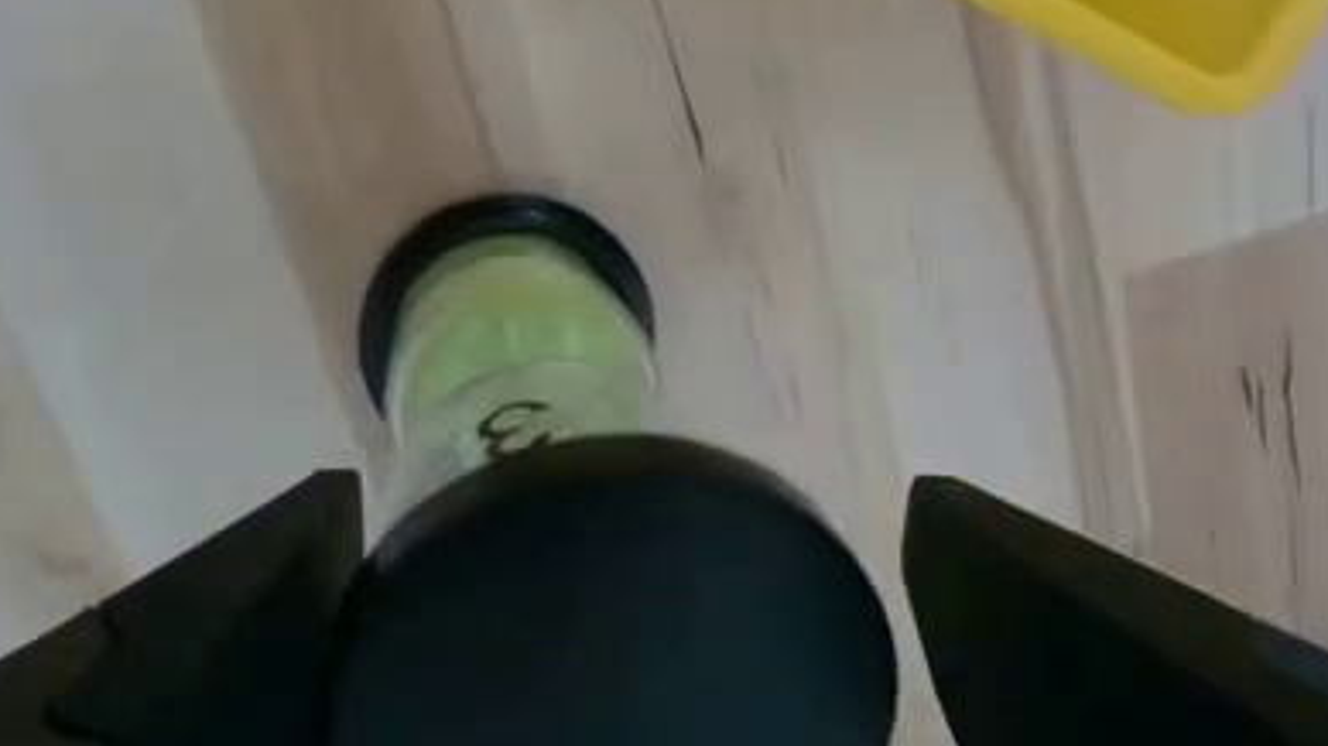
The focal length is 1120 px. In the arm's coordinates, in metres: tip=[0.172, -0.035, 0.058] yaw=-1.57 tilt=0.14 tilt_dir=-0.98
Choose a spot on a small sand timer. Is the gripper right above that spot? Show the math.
Small sand timer: pixel (504, 343)
Spot straight below the gripper: (641, 521)
Offset right in the picture ≈ -0.010 m
Offset up in the picture ≈ 0.008 m
Picture right, in the arm's axes = (cos(yaw), sin(yaw)) = (cos(-1.57), sin(-1.57)) = (0.001, -1.000)
Picture up, in the arm's axes = (-sin(yaw), cos(yaw)) = (1.000, 0.001)
Move = offset right * picture right + offset up * picture up = -0.010 * (0.001, -1.000) + 0.008 * (1.000, 0.001) = (0.008, 0.010) m
Target = tip + move = (0.172, -0.035) + (0.008, 0.010) = (0.180, -0.025) m
Distance to move = sqrt(0.008^2 + 0.010^2) = 0.013 m
Lined up (within 0.02 m)? 0.013 < 0.02, so yes
